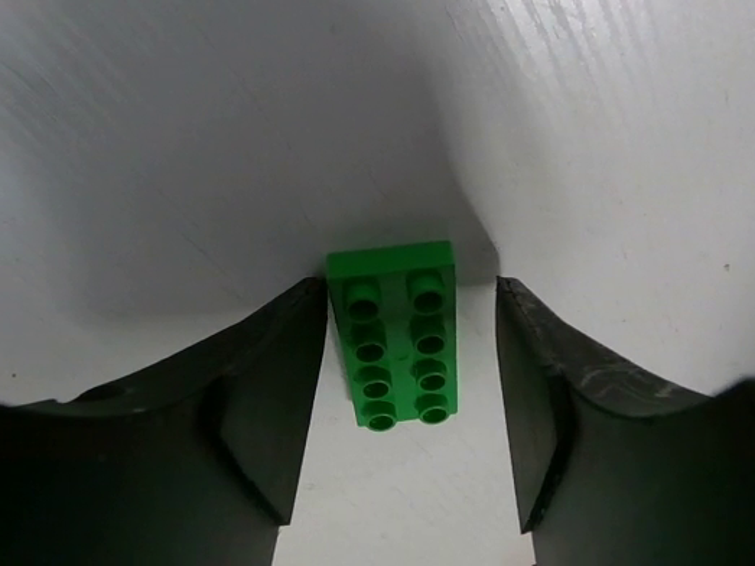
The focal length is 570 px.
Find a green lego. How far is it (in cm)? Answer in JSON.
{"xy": [391, 295], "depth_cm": 14.4}
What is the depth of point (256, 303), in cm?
15.2
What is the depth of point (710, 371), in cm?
19.9
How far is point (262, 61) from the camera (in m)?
0.11
